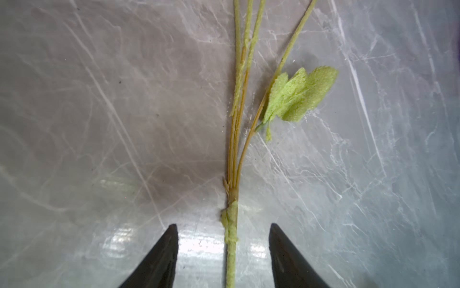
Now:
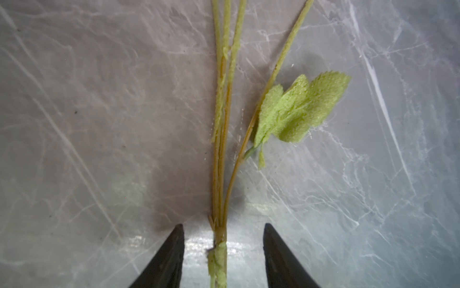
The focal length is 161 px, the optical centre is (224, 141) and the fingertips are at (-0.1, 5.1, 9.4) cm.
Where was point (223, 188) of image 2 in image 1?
[236, 156]
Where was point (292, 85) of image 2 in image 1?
[295, 75]
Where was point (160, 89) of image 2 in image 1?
[189, 70]
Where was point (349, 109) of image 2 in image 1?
[336, 101]
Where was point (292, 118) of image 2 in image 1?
[293, 102]
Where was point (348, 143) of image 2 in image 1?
[335, 129]
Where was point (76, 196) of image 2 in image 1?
[115, 154]
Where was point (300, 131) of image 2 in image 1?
[299, 112]
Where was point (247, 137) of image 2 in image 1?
[258, 114]
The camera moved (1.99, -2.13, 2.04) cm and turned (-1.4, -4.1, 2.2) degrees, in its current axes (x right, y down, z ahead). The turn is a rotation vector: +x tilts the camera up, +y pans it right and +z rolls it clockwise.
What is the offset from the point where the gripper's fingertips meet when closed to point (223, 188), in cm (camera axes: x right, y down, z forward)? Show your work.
Match in image 1: (236, 156)
Lens distortion: small
Corrected for the turn = (236, 156) rotated by (1.4, 4.1, -2.2) degrees = (248, 151)
Disparity in y = 151 − 188 = -37 px
Pixels from centre = 151 − 141 = 10 px
Depth = (focal length × move down − pixels from centre × move ahead) / disparity = (161 × (-2.13) − 10 × 2.04) / (-37) = (-342.93 − 20.4) / (-37) = -363.33 / (-37) = 9.8 cm
Right of the camera ≈ -0.1 cm
Down from the camera ≈ 2.7 cm
Offset = (right, down, depth) − fingertips = (-0.1, 2.7, 9.8) − (-0.1, 5.1, 9.4) = (0.0, -2.4, 0.4) cm
If I closed now, would that point be between the fingertips? no
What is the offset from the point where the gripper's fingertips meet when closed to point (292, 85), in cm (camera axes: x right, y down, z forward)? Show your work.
Match in image 1: (295, 75)
Lens distortion: small
Corrected for the turn = (295, 75) rotated by (1.4, 4.1, -2.2) degrees = (307, 65)
Disparity in y = 65 − 85 = -20 px
Pixels from centre = 65 − 141 = -76 px
Depth = (focal length × move down − pixels from centre × move ahead) / disparity = (161 × (-2.13) − (-76) × 2.04) / (-20) = (-342.93 − (-155.04)) / (-20) = -187.89 / (-20) = 9.4 cm
Right of the camera ≈ 4.0 cm
Down from the camera ≈ -3.0 cm
Offset = (right, down, depth) − fingertips = (4.0, -3.0, 9.4) − (-0.1, 5.1, 9.4) = (4.1, -8.1, 0.0) cm
If I closed now, would that point be between the fingertips? no
